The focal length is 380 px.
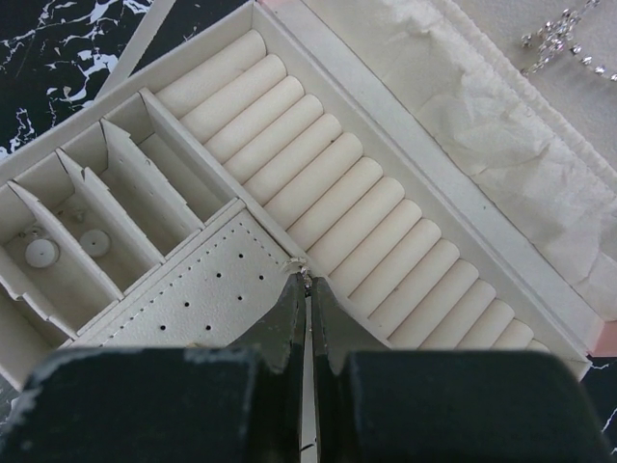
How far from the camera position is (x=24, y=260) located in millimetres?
163

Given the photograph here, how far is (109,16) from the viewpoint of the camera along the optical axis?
0.240m

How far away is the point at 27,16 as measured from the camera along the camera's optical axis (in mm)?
229

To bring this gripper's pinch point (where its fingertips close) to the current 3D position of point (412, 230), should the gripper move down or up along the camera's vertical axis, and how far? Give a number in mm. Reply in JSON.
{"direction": "up", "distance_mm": 22}

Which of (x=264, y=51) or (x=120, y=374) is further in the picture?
(x=264, y=51)

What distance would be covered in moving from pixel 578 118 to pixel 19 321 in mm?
230

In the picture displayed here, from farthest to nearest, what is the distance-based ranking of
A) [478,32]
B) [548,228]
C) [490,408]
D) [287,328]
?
[548,228] → [478,32] → [287,328] → [490,408]

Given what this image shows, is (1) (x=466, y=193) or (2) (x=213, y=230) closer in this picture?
(2) (x=213, y=230)

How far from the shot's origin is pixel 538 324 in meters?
0.178

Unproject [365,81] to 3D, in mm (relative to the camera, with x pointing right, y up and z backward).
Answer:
(25, 72, -177)

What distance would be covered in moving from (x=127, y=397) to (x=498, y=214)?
0.181 m

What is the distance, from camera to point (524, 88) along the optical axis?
0.136m

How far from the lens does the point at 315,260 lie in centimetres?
16.9

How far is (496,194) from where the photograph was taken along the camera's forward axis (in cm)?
17.2

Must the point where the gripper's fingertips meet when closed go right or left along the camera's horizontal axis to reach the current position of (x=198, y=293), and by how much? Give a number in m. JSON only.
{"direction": "left", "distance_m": 0.043}

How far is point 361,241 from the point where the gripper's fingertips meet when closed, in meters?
0.039

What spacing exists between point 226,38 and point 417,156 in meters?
0.103

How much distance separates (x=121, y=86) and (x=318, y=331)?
4.98 inches

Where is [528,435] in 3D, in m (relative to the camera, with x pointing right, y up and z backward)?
(0.017, -0.016, -0.030)

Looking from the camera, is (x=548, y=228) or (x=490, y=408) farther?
(x=548, y=228)

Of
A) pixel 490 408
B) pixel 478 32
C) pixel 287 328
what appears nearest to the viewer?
pixel 490 408

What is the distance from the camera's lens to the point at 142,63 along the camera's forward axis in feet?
0.782

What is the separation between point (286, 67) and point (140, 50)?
0.393 ft

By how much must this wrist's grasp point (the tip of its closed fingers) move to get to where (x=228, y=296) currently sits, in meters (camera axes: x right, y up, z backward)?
(-0.032, -0.005, 0.000)

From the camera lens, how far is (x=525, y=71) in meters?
0.134

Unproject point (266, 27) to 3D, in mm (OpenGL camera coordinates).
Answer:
(-21, 97, -174)

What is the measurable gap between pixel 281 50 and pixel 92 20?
146 millimetres
